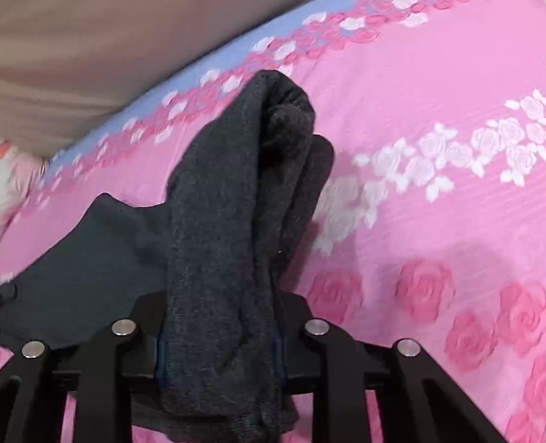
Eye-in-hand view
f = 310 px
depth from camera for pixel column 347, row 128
Around 25.2 cm
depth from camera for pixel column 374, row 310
Around 16.7 cm
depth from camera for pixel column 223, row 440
Around 7.8 cm
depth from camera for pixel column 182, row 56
Around 48.1 cm
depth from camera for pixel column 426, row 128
Around 21.2 cm
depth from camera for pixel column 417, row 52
Around 25.8 cm
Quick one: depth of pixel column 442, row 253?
Around 16.4 cm
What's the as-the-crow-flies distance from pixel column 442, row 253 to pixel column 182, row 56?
Around 51.9 cm
